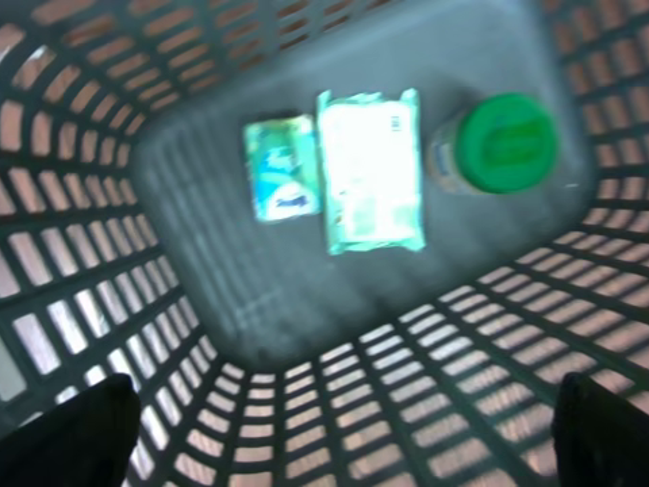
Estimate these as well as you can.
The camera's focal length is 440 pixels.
Q: Reading this image like a line of English text, which would you reach first, the pale green packet at (367, 122) or the green lid?
A: The pale green packet.
Q: If a robot wrongly reported which side of the green lid the pale green packet at (367, 122) is on, what did it report, left or right?
A: Right.
